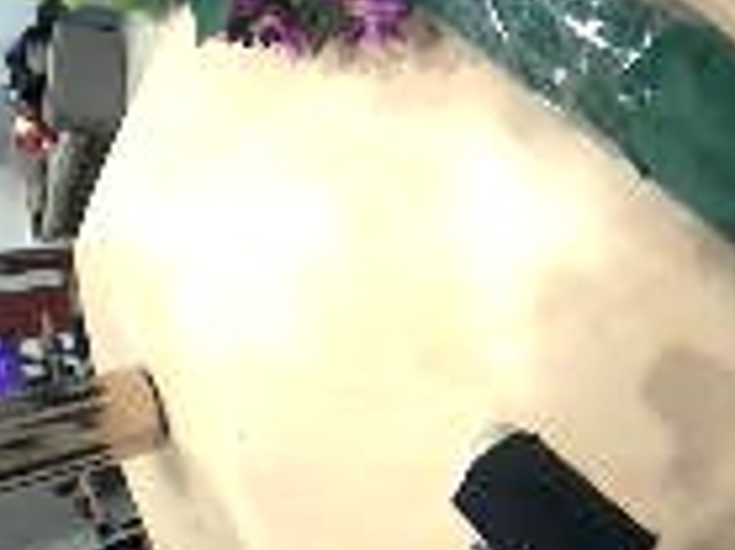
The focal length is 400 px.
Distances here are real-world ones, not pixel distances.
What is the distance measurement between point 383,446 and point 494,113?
162mm

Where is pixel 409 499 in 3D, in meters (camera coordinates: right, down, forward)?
(0.020, 0.113, 0.184)

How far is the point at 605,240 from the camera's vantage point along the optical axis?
0.12 meters

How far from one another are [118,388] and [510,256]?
0.42m

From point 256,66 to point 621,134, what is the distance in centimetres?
23.0

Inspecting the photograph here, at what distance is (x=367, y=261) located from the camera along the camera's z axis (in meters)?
0.19

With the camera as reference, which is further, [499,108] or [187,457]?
[187,457]

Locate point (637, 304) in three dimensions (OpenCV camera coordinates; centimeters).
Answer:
(8.7, 0.9, 11.3)

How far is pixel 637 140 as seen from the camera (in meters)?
0.08

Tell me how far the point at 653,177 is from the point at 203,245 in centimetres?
29.1

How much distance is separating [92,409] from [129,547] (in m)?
1.77

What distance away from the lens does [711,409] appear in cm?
9.7

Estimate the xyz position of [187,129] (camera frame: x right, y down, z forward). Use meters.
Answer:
(-0.150, -0.120, 0.309)

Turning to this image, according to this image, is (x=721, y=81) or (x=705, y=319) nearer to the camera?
(x=721, y=81)

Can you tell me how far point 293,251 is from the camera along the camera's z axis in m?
0.23

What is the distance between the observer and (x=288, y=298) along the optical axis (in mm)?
231

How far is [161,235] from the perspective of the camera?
35.8 centimetres

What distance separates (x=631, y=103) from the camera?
2.85 inches

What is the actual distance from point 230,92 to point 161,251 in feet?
0.57

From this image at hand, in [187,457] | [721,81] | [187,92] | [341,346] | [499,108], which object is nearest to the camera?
[721,81]

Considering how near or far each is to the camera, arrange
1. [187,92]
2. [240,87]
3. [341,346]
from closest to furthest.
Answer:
[341,346]
[240,87]
[187,92]

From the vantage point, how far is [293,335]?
231 mm

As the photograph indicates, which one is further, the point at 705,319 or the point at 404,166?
the point at 404,166
